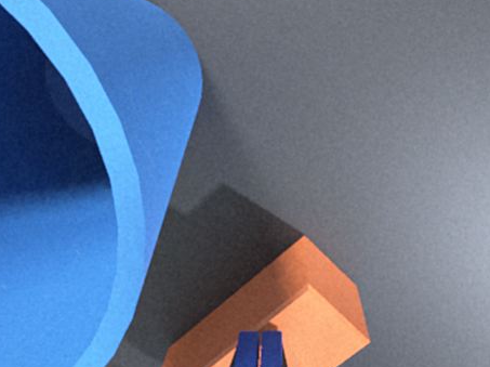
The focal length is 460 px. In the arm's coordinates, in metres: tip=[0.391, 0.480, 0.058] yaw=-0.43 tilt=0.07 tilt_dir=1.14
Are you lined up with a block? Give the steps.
Block: pixel (267, 304)
Spot straight below the gripper: (261, 338)
Offset right in the picture ≈ 0.002 m
Offset up in the picture ≈ 0.006 m
Picture right, in the arm's axes = (cos(yaw), sin(yaw)) = (cos(-0.43), sin(-0.43)) = (0.909, -0.417)
Picture up, in the arm's axes = (-sin(yaw), cos(yaw)) = (0.417, 0.909)
Move = offset right · picture right + offset up · picture up = 0.002 · (0.909, -0.417) + 0.006 · (0.417, 0.909) = (0.004, 0.005) m
Target = tip + move = (0.391, 0.480) + (0.004, 0.005) = (0.395, 0.485) m
Distance to move = √(0.004² + 0.005²) = 0.006 m
Lined up (within 0.02 m)? 0.006 < 0.02, so yes
